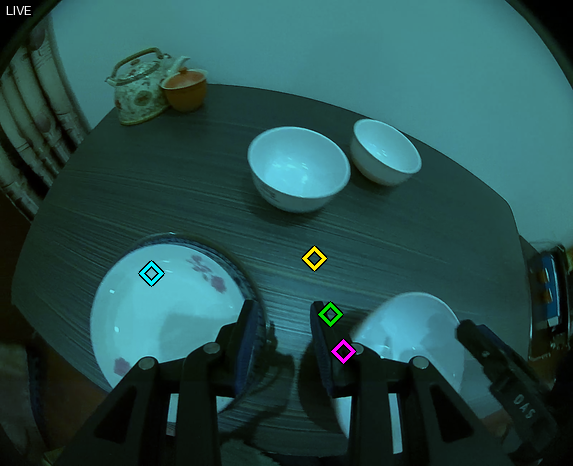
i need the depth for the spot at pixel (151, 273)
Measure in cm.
Roughly 18.9 centimetres from the viewpoint.
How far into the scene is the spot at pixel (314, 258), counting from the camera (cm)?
It's roughly 24.8 centimetres from the lens.
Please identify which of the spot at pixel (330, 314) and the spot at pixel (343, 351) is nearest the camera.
The spot at pixel (343, 351) is nearer the lens.
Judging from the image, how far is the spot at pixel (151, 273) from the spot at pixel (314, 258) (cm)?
Close to 17.5 centimetres.
